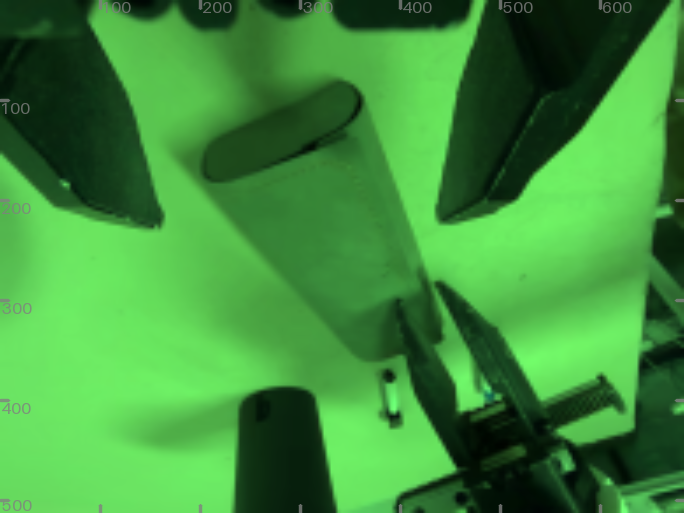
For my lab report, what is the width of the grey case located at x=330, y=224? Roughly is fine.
Approx. 5 cm.
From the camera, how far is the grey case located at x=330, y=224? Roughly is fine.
Approx. 14 cm.
